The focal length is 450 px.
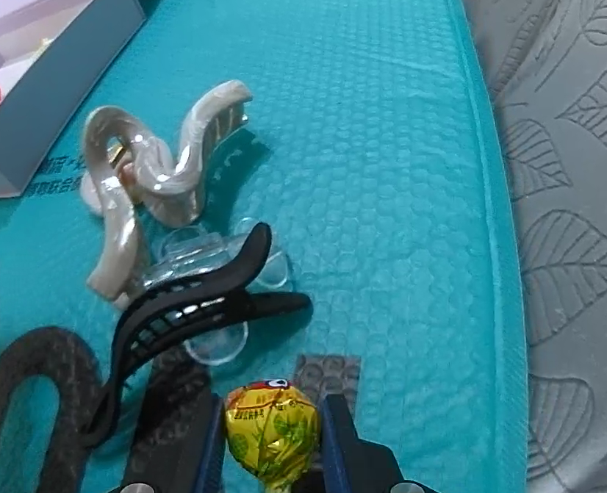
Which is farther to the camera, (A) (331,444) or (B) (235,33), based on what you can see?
(B) (235,33)

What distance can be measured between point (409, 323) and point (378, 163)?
82 mm

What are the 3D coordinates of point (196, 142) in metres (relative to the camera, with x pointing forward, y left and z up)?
(0.196, 0.047, 0.047)

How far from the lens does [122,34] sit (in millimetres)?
350

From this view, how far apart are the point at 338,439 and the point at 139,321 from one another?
8.7 centimetres

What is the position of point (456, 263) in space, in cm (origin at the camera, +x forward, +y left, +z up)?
(17.2, -6.0, -0.6)

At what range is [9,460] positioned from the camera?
0.523ft

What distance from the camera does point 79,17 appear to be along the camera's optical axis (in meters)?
0.30

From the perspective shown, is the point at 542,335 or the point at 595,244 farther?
the point at 542,335

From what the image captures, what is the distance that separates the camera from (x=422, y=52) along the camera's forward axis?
0.25 m

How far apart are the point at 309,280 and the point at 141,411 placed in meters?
0.09

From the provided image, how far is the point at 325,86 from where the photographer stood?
252 mm

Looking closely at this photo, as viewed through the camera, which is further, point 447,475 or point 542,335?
point 542,335

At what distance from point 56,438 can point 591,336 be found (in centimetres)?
30.0

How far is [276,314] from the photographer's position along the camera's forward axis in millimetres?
166

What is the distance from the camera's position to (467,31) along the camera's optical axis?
0.807ft

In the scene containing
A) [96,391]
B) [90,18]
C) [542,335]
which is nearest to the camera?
[96,391]

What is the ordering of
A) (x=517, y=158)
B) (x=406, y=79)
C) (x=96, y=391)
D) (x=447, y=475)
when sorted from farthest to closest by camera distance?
(x=517, y=158) → (x=406, y=79) → (x=96, y=391) → (x=447, y=475)

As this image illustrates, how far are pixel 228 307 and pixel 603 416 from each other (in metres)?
0.22

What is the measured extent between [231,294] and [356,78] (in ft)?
0.52

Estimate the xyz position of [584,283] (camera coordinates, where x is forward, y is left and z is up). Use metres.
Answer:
(0.255, -0.185, -0.020)

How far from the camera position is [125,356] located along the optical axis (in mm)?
150

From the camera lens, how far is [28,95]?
0.857ft
